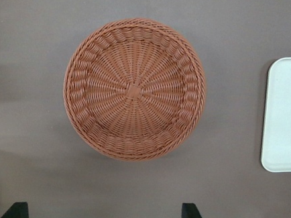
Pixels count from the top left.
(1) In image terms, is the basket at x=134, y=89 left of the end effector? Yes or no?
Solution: no
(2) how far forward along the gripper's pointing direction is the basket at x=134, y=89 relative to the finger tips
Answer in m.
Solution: Something like 0.42 m.
